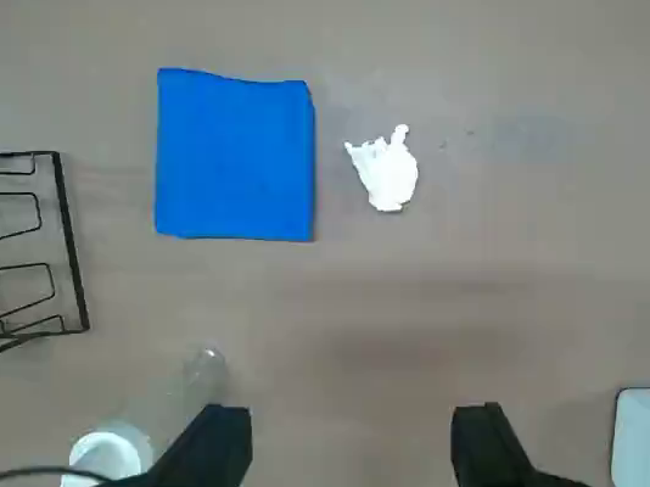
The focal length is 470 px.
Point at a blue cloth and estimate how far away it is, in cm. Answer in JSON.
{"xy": [236, 154], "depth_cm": 53.8}
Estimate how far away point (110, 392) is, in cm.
61.8
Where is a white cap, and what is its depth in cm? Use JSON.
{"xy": [115, 449], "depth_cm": 39.7}
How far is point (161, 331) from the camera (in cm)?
60.5
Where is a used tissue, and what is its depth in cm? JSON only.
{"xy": [384, 169], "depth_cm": 54.9}
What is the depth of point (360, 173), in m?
0.553
